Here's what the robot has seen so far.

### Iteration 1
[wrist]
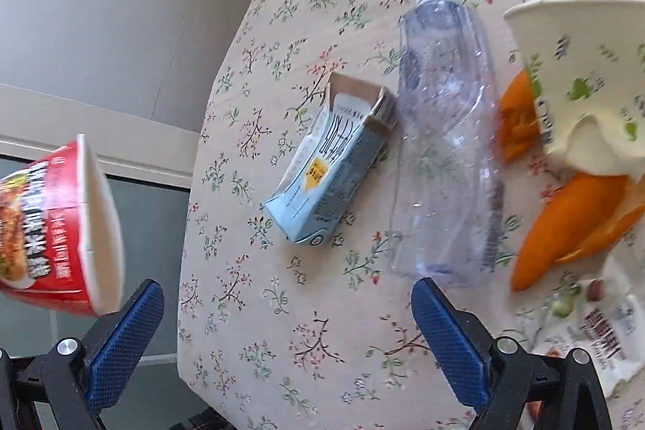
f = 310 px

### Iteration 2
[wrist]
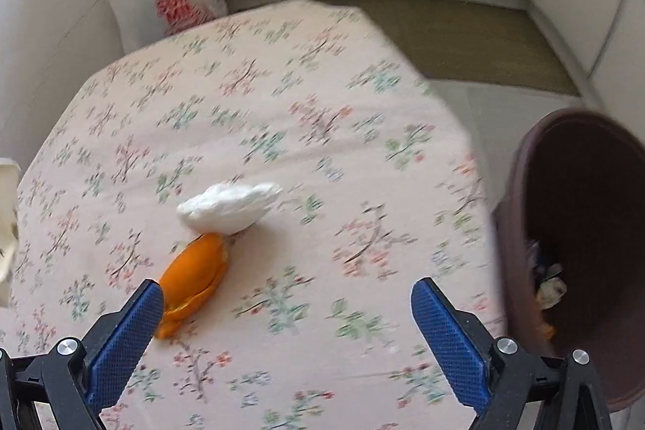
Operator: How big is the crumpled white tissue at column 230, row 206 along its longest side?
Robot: 6.6 cm
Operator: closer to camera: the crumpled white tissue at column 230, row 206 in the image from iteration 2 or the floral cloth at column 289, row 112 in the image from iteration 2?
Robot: the crumpled white tissue
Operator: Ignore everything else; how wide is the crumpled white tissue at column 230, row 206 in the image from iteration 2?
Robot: 3.7 cm
